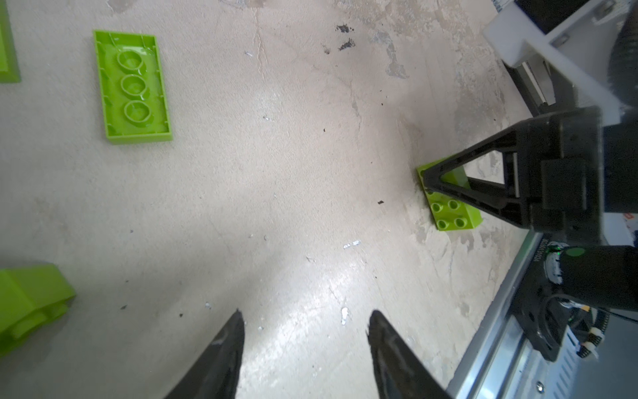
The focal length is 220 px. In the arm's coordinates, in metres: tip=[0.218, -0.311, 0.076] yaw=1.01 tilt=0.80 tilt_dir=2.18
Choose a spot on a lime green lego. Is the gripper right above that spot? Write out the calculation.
Lime green lego: at (129, 67)
Spot straight below the gripper: (269, 297)
Offset right in the image: about -0.094 m
Offset up in the image: about 0.131 m
Image right, in the arm's axes = (cos(yaw), sin(yaw)) = (cos(1.01), sin(1.01)) = (0.532, 0.847)
Image up, in the arm's axes = (-sin(yaw), cos(yaw)) = (-0.847, 0.532)
Move = offset right * image right + offset up * image up = -0.094 * (0.532, 0.847) + 0.131 * (-0.847, 0.532) = (-0.161, -0.010) m
New position = tip + move = (0.218, -0.311) + (-0.161, -0.010) = (0.057, -0.321) m
Distance to move = sqrt((-0.161)^2 + (-0.010)^2) = 0.161 m
Lined up (within 0.02 m)? 0.161 >= 0.02, so no
